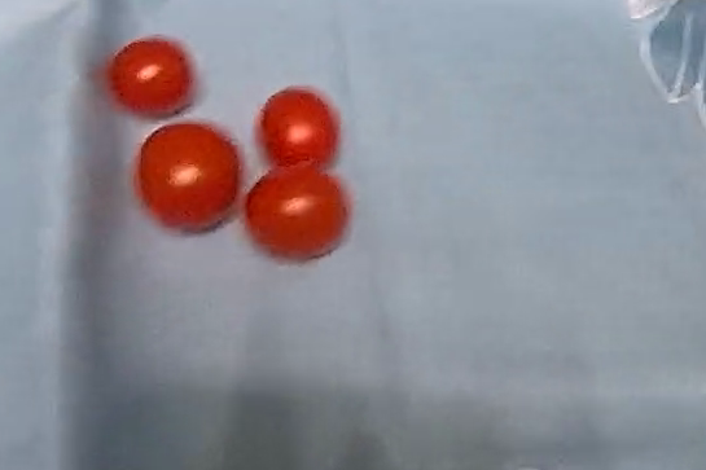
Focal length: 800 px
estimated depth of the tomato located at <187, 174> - 21.4 cm
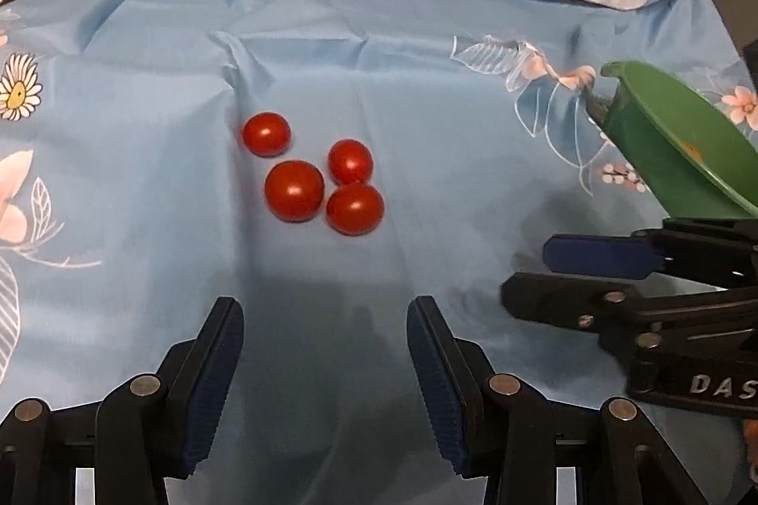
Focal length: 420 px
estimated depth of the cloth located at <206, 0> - 38.8 cm
